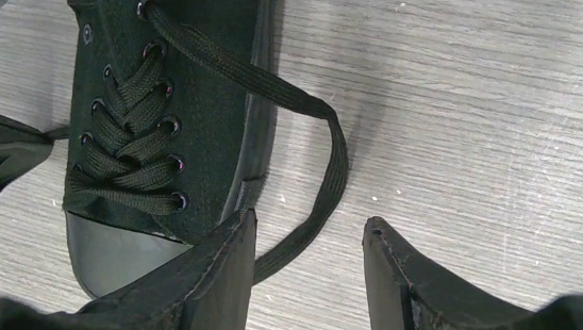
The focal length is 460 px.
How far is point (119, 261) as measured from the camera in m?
0.21

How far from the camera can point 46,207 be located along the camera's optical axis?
0.887 feet

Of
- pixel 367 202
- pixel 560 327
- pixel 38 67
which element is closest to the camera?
pixel 560 327

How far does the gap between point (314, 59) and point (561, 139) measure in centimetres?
11.2

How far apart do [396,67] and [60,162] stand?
0.19 m

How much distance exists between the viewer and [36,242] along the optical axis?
279 millimetres

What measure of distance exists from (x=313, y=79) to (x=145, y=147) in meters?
0.08

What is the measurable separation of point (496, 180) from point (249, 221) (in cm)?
12.1

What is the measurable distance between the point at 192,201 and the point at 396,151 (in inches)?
3.68

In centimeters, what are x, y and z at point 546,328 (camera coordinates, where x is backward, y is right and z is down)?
(-3.6, 2.1, 1.3)

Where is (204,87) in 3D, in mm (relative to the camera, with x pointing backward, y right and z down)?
(-186, -34, -31)

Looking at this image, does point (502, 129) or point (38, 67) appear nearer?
point (502, 129)

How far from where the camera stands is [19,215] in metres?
0.28

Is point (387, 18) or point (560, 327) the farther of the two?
point (387, 18)

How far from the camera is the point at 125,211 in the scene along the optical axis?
7.88 inches

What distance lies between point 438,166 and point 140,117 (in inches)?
5.04

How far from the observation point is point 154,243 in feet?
0.67

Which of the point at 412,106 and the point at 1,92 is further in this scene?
the point at 1,92

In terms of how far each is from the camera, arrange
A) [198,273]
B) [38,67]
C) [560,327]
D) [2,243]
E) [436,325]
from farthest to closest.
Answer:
[2,243]
[38,67]
[198,273]
[436,325]
[560,327]

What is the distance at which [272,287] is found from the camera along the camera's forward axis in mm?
243

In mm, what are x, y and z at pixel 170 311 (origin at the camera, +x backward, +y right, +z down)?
(-71, -18, 22)

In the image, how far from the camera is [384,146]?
209 millimetres

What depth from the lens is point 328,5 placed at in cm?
20.2
